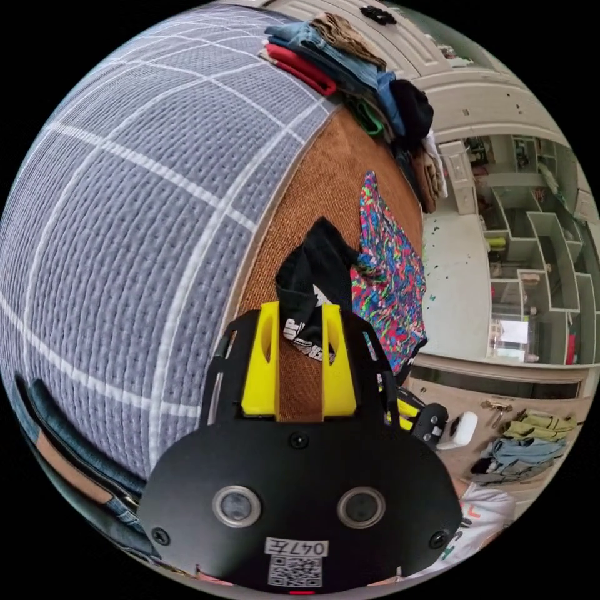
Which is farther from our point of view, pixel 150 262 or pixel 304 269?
pixel 304 269

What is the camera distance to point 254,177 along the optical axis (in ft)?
0.89

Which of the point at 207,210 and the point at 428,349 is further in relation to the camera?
the point at 428,349

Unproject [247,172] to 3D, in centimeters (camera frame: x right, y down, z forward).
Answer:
(-9.9, -24.4, 25.9)

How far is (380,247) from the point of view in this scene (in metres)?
0.56

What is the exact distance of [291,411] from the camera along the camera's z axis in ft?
1.07

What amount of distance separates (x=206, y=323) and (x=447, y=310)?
258.5 centimetres

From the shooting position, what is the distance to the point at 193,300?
221mm

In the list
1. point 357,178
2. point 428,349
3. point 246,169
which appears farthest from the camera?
point 428,349

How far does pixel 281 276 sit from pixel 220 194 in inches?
6.98

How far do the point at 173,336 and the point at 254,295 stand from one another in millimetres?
141

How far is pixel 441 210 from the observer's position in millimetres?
2038

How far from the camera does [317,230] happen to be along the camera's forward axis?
35.6 cm

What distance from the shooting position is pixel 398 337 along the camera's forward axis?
64.8cm

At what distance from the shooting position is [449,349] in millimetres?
1701

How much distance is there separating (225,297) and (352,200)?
0.47m

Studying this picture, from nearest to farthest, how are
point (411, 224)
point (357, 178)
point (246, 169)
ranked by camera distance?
1. point (246, 169)
2. point (357, 178)
3. point (411, 224)

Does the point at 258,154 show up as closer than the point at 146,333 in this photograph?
No

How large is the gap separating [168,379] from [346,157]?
0.75m

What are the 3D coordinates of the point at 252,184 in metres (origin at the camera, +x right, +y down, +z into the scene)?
(-0.091, -0.222, 0.270)

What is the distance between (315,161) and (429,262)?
256.1 cm

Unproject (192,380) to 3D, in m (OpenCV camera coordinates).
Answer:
(-0.162, 0.113, 0.218)

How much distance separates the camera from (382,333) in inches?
22.21
